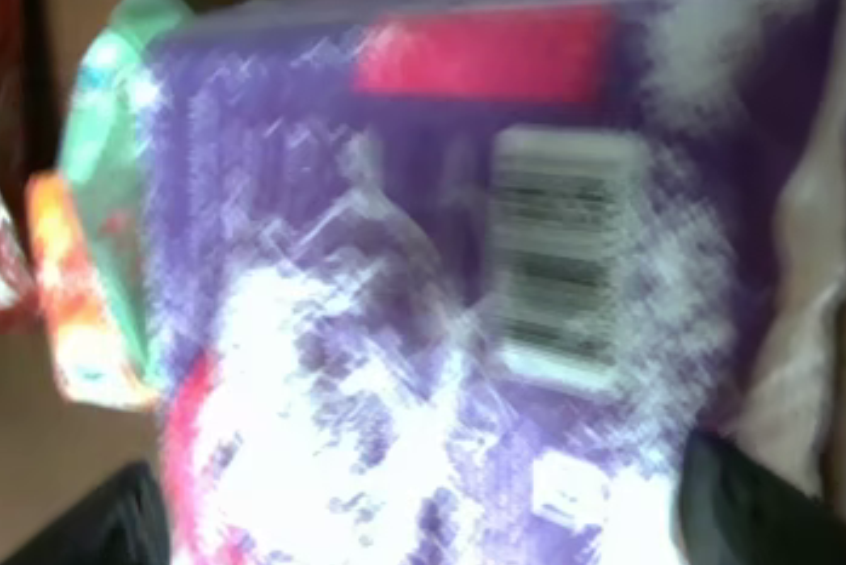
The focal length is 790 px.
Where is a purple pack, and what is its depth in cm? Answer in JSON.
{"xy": [500, 214], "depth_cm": 10.4}
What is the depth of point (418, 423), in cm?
11.6
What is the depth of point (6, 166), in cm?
27.2
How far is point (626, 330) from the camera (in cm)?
9.6
